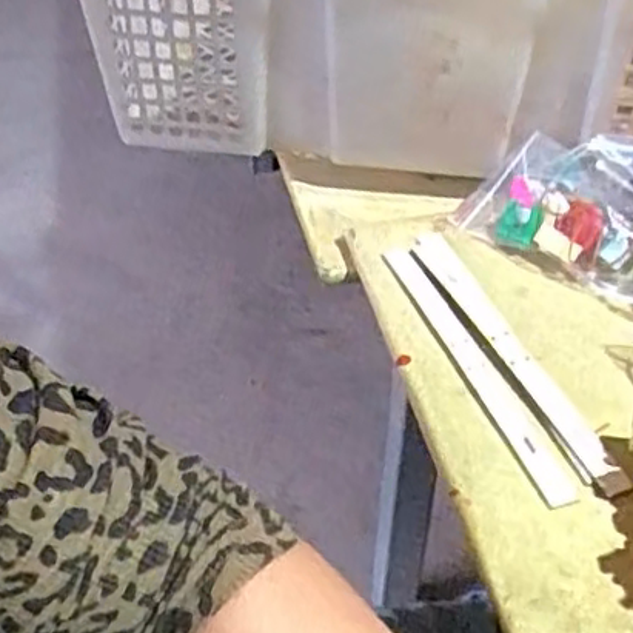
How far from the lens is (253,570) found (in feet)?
1.022

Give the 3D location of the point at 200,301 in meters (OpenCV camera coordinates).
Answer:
(-0.215, -0.029, 1.655)

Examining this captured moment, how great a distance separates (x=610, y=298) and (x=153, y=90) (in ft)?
1.067

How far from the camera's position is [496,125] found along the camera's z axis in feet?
1.917

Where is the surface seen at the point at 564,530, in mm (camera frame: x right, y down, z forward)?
(114, 99, 423)

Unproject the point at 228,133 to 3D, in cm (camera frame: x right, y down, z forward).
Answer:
(-6.2, -13.0, 62.7)

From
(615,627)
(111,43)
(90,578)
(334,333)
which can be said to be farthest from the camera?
(334,333)

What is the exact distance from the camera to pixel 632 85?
0.555 meters

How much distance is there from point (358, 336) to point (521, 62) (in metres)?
0.959

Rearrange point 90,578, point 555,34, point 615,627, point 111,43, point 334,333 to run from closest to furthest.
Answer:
point 90,578
point 615,627
point 555,34
point 111,43
point 334,333

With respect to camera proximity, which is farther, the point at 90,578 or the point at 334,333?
the point at 334,333

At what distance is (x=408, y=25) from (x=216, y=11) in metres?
0.120

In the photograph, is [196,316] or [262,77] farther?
[196,316]

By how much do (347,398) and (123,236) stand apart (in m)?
0.635

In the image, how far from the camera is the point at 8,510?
0.889 feet

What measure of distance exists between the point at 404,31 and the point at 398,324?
0.581ft

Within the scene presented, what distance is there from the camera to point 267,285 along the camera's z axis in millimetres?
1682

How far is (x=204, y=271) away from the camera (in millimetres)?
1705

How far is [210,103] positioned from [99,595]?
39.3cm

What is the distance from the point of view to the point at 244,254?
1.729 meters

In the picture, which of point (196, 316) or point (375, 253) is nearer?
point (375, 253)

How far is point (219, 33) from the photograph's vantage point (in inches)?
22.36

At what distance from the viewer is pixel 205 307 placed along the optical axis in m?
1.646
